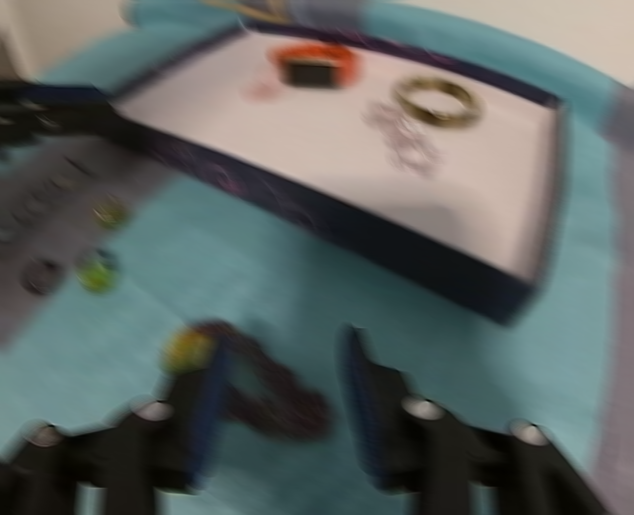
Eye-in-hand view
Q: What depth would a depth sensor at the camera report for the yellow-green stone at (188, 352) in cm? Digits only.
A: 12.6
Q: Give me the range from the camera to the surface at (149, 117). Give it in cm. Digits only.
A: 25.2
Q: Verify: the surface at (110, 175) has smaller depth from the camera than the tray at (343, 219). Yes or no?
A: no
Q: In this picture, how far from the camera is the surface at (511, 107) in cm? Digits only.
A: 23.6
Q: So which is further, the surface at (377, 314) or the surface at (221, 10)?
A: surface at (221, 10)
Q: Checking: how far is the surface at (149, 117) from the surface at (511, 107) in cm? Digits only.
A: 27.9
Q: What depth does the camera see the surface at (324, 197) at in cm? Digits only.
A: 15.1
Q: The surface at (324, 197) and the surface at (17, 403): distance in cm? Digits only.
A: 17.1
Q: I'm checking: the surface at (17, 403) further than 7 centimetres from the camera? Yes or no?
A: yes
